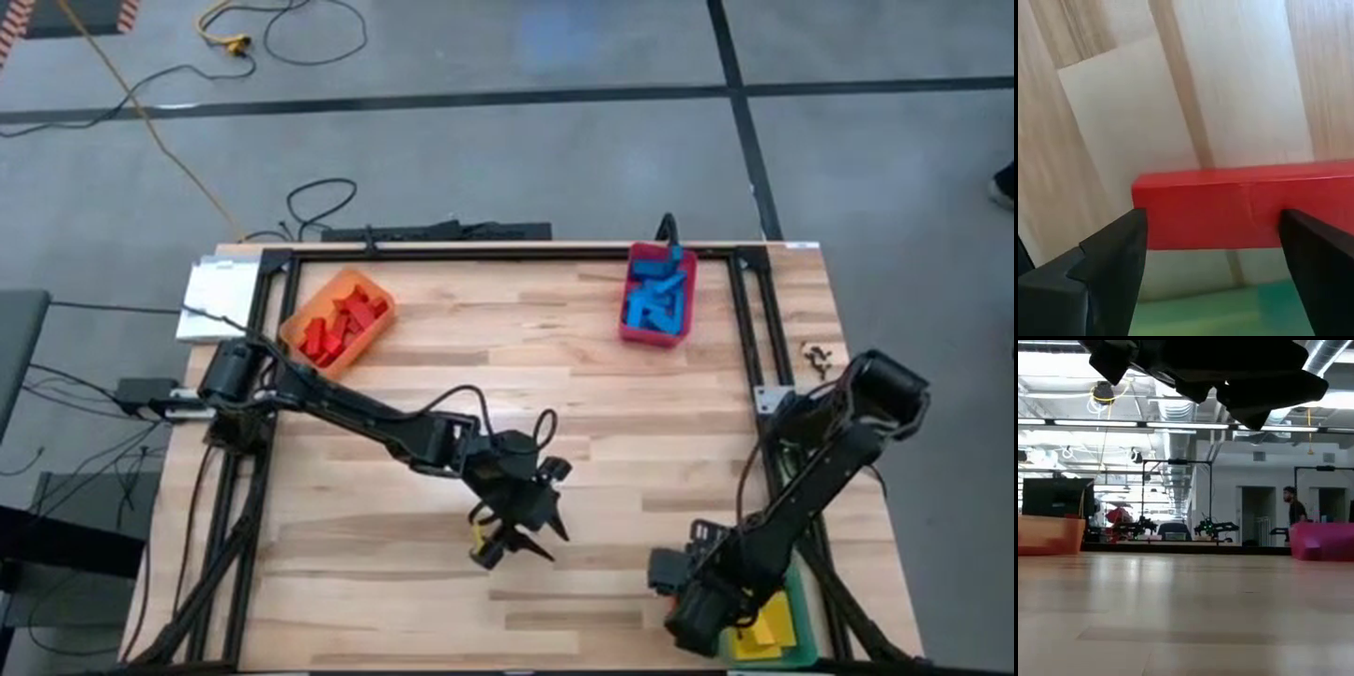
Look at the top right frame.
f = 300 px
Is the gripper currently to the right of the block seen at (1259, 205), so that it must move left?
no
